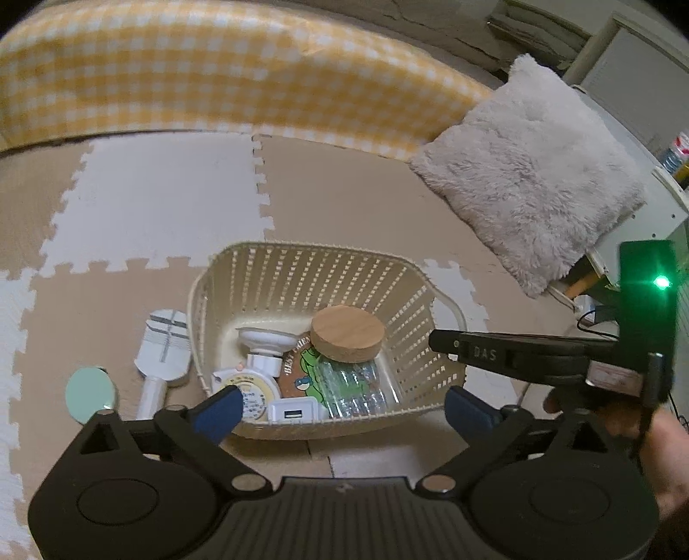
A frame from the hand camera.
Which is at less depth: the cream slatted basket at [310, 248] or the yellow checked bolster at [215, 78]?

The cream slatted basket.

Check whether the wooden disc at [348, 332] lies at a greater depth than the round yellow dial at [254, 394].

Yes.

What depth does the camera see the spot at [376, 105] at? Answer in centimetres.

Around 47.8 centimetres.

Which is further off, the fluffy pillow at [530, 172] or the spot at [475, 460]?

The fluffy pillow at [530, 172].

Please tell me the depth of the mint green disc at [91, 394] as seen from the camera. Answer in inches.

Around 7.7 inches.

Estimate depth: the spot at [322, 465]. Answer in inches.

Around 10.0 inches.

